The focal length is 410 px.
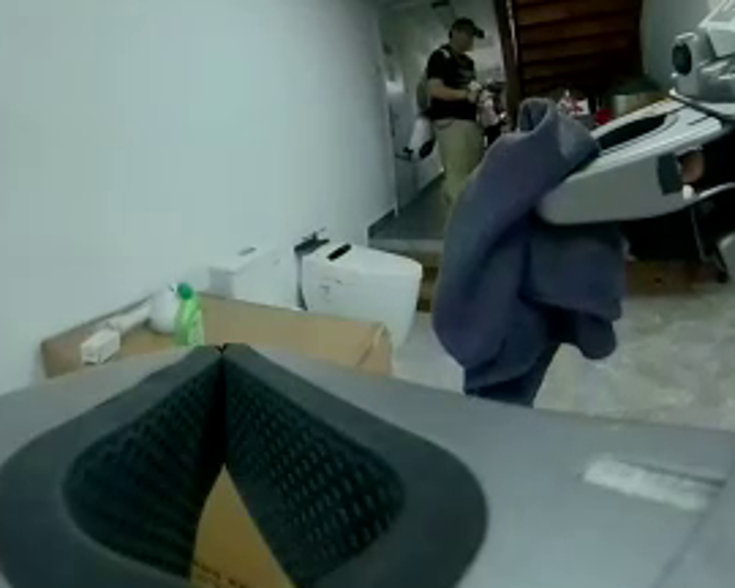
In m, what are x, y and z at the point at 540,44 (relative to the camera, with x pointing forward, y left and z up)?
(3.712, -1.892, 2.288)

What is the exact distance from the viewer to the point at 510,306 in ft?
0.777

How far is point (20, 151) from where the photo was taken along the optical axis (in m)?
0.772

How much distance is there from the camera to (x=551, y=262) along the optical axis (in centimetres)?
22.7

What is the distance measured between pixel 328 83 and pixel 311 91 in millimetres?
287

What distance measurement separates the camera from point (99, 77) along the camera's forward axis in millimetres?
948

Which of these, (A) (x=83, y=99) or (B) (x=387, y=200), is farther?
(B) (x=387, y=200)

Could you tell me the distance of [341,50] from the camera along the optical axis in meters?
2.725

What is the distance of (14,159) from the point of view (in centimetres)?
76.3

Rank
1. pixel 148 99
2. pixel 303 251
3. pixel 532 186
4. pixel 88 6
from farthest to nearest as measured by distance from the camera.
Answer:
pixel 303 251, pixel 148 99, pixel 88 6, pixel 532 186

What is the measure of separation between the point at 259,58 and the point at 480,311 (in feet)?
6.610

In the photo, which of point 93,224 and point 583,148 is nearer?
point 583,148

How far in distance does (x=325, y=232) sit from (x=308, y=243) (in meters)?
0.255

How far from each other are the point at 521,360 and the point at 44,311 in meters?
1.194

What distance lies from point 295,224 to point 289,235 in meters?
0.085

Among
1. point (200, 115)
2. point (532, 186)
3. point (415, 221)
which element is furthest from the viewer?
point (415, 221)

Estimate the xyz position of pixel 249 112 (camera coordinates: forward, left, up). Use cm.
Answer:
(174.7, 52.9, 83.6)

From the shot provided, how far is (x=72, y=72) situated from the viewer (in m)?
0.853

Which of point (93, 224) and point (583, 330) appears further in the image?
point (93, 224)

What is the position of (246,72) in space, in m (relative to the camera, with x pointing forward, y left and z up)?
(1.688, 0.533, 1.034)

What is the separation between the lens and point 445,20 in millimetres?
3996

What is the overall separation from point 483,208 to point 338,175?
2713 millimetres

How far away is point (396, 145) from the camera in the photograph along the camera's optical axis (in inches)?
161.75
